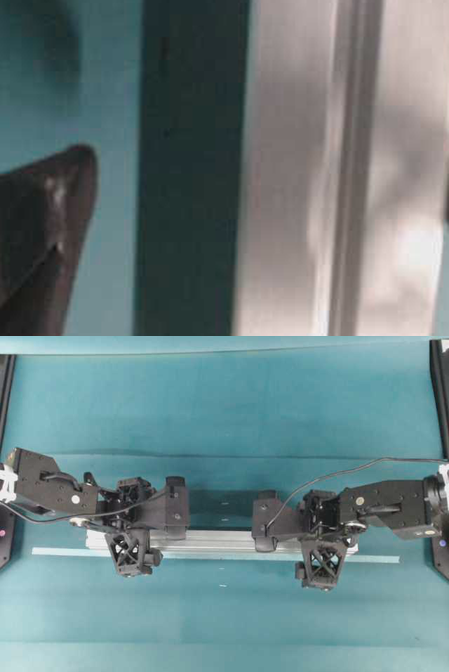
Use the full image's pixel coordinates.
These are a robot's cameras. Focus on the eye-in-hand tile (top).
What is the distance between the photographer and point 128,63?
0.188 metres

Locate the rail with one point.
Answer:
[351,144]

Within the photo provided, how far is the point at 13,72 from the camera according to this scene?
0.190 m

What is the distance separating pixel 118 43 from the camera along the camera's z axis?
0.616ft

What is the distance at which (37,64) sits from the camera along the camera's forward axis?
19.0 centimetres

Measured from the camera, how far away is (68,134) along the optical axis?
192 millimetres

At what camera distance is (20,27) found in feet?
0.616

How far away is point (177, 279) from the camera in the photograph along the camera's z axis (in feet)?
0.633

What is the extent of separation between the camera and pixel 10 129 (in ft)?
0.635

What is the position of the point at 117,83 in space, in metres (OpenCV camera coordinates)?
(-0.022, -0.018, 0.189)

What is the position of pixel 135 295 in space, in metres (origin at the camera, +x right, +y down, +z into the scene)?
(-0.019, 0.027, 0.197)
